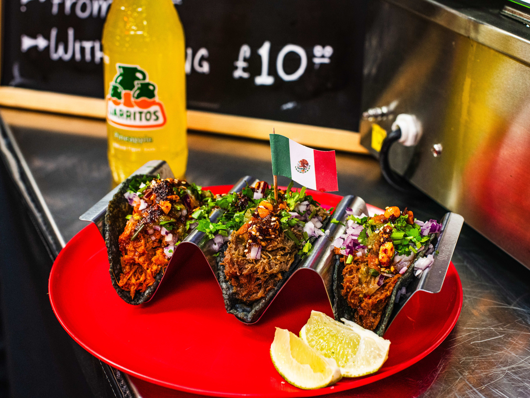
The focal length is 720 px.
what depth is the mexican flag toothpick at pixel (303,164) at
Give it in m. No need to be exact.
0.37 meters.
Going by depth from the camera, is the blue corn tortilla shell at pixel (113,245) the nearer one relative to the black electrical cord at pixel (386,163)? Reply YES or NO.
YES.
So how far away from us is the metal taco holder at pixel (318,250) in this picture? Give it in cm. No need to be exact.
37 centimeters.
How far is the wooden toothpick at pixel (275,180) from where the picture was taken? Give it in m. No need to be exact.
0.38 meters.
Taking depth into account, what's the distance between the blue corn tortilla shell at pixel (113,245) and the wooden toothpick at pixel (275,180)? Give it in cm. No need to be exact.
9 centimeters.
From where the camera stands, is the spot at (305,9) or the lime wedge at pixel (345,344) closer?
The lime wedge at pixel (345,344).
